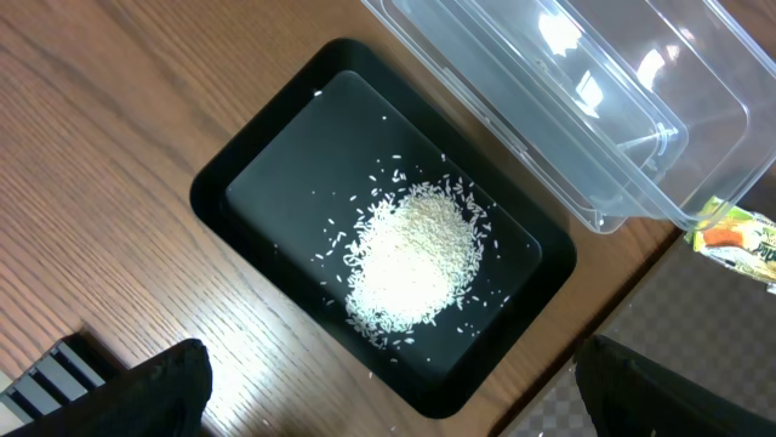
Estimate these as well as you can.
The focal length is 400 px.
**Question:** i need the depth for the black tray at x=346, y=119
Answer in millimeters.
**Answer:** 348 millimeters.

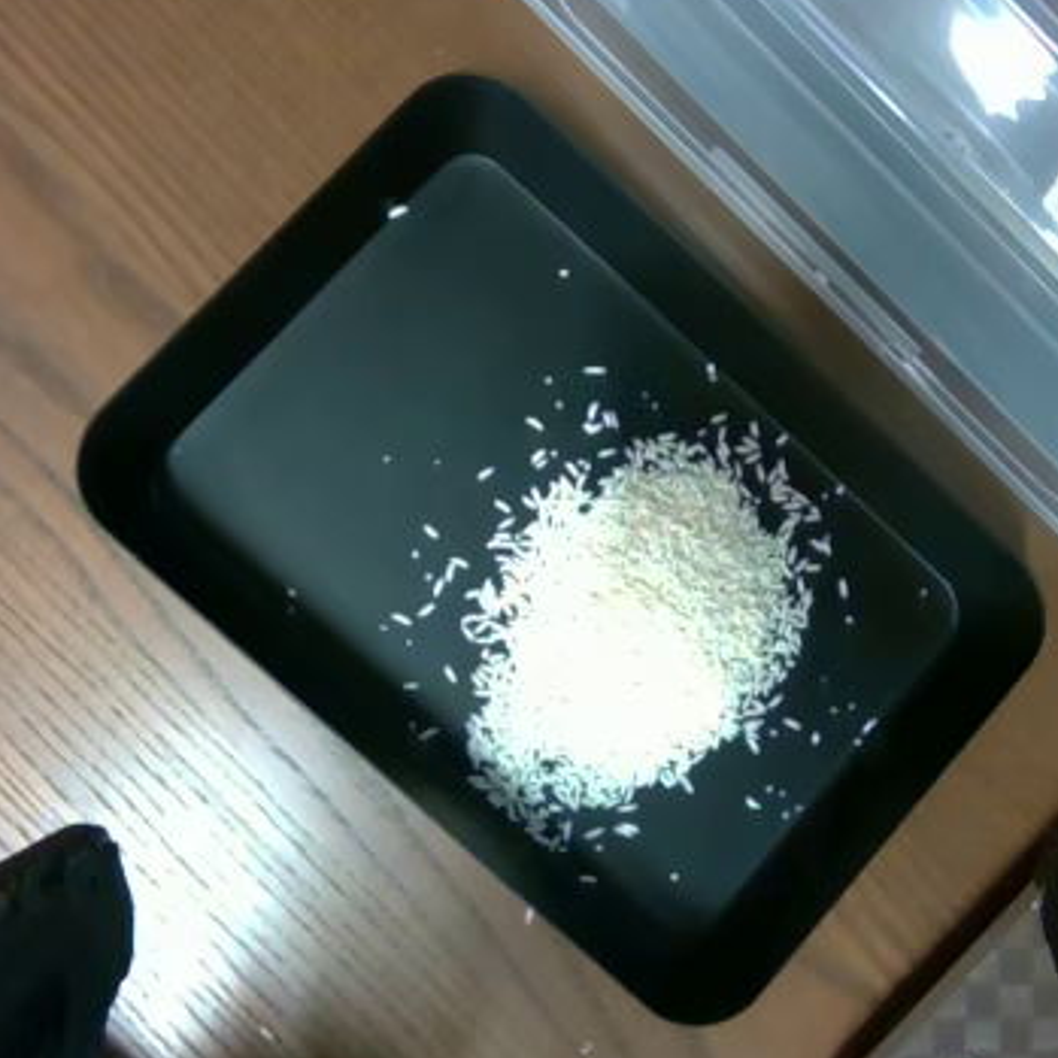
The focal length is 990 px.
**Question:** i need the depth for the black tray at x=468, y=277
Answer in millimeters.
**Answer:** 348 millimeters.

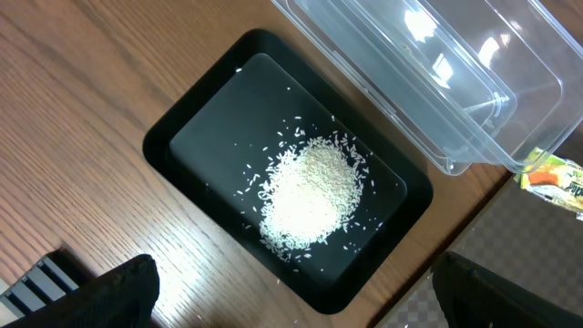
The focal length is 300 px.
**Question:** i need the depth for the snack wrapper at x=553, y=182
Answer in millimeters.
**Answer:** 359 millimeters.

